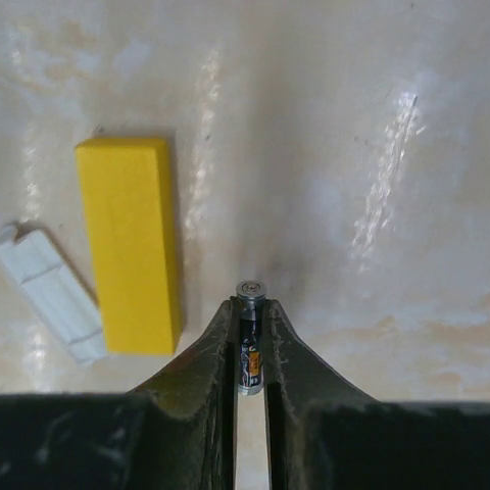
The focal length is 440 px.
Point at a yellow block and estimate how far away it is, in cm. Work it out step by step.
Position in the image: (125, 167)
Edge pixels: (91, 249), (175, 242)
Apparent size = √((175 − 91)² + (249 − 242)²) = 84 px
Actual size ≈ 2.7 cm
Depth = focal length × actual size / apparent size = 440 × 2.7 / 84 = 14.1 cm
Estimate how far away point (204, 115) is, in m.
0.136
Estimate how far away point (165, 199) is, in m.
0.139
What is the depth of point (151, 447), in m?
0.038
